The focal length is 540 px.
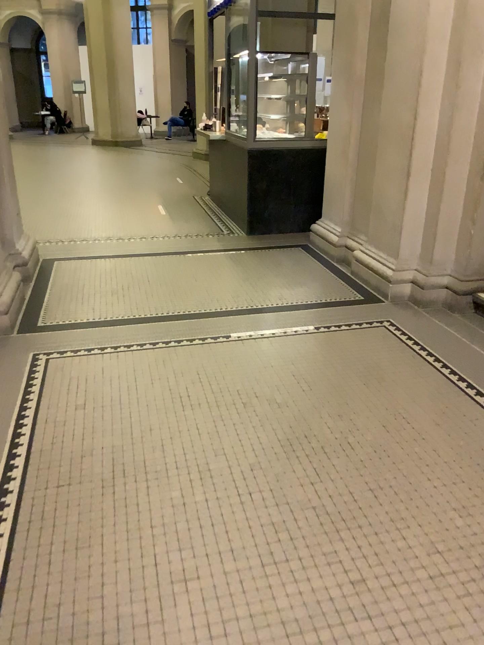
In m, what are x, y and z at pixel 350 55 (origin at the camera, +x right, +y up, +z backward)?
(1.00, 2.38, -4.91)

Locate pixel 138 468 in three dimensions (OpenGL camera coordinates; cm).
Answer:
(-43, -65, -228)

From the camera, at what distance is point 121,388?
2.92m

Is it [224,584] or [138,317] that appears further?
[138,317]

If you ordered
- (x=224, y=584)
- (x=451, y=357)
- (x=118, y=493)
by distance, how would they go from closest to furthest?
(x=224, y=584), (x=118, y=493), (x=451, y=357)

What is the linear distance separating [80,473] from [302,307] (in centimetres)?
221

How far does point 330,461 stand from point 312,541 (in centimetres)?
48

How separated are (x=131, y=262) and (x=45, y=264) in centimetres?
76

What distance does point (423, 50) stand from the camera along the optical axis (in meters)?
3.57

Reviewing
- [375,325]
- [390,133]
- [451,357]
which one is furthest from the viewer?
[390,133]

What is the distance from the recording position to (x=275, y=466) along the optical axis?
2.31m

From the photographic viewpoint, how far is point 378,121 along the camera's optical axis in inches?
177

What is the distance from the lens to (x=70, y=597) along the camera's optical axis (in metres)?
1.69

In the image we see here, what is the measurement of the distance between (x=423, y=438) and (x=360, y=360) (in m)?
0.82

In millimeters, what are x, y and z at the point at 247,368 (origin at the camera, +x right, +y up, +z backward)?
(36, -307, -3146)

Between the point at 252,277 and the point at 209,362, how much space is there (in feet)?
5.27

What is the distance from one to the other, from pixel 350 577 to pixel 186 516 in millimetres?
627

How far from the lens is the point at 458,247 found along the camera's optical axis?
3900mm

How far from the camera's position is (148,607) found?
1.65 meters

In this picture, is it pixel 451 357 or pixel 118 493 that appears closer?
pixel 118 493

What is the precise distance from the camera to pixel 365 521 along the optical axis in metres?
2.02

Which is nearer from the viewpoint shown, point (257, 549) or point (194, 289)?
point (257, 549)

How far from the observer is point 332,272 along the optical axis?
482 centimetres
